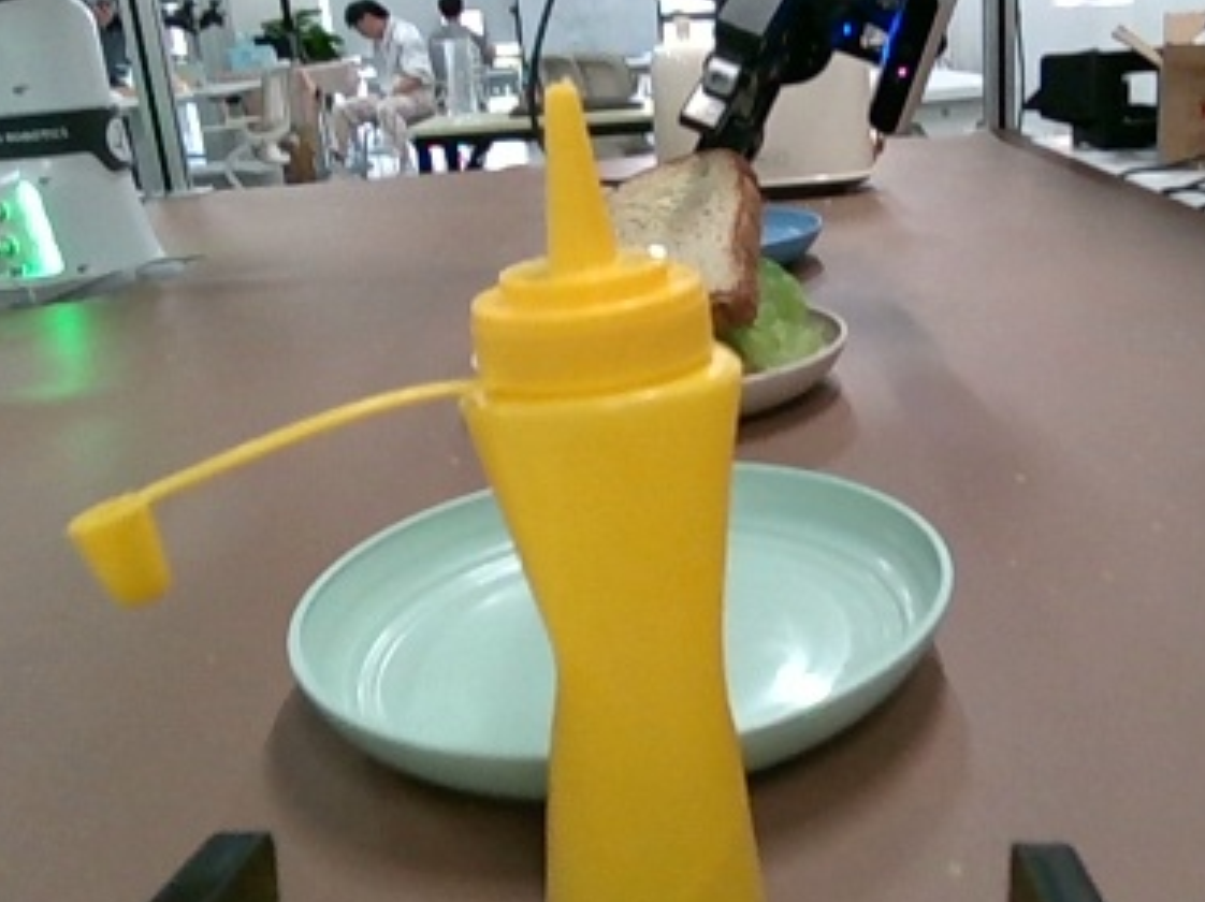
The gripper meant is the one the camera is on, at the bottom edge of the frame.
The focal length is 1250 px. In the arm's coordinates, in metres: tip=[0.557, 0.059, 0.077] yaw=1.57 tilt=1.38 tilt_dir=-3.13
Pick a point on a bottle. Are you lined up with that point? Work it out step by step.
Bottle: pixel (636, 600)
Going straight down, the gripper lands: below the image
Offset right in the image ~ -0.002 m
Offset up in the image ~ 0.033 m
Image right, in the arm's axes = (cos(yaw), sin(yaw)) = (cos(1.57), sin(1.57)) = (0.001, 1.000)
Image up, in the arm's axes = (-sin(yaw), cos(yaw)) = (-1.000, 0.001)
Move = offset right * image right + offset up * image up = -0.002 * (0.001, 1.000) + 0.033 * (-1.000, 0.001) = (-0.033, -0.002) m
Target = tip + move = (0.557, 0.059) + (-0.033, -0.002) = (0.524, 0.057) m
Distance to move = sqrt((-0.033)**2 + (-0.002)**2) = 0.033 m
Lined up (within 0.02 m)? 0.033 >= 0.02, so no
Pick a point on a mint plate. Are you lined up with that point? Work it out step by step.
Mint plate: pixel (810, 600)
Going straight down, the gripper lands: below the image
Offset right in the image ~ 0.033 m
Offset up in the image ~ 0.224 m
Image right, in the arm's axes = (cos(yaw), sin(yaw)) = (cos(1.57), sin(1.57)) = (0.001, 1.000)
Image up, in the arm's axes = (-sin(yaw), cos(yaw)) = (-1.000, 0.001)
Move = offset right * image right + offset up * image up = 0.033 * (0.001, 1.000) + 0.224 * (-1.000, 0.001) = (-0.224, 0.033) m
Target = tip + move = (0.557, 0.059) + (-0.224, 0.033) = (0.333, 0.092) m
Distance to move = sqrt((-0.224)**2 + 0.033**2) = 0.226 m
Lined up (within 0.02 m)? 0.226 >= 0.02, so no
